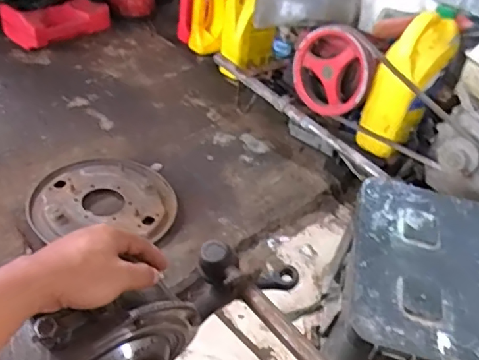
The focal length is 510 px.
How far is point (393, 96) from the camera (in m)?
1.05
